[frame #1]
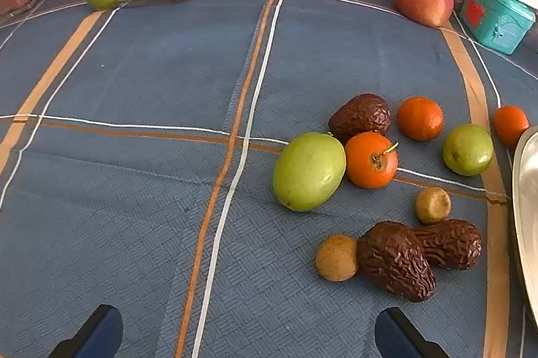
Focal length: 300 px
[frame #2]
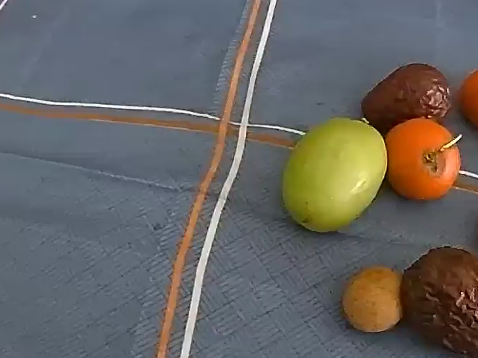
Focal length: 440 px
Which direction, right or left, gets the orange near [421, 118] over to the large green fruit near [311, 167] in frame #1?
left
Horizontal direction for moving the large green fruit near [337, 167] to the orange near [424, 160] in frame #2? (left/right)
right
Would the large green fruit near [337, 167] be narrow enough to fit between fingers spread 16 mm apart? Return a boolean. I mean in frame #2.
false
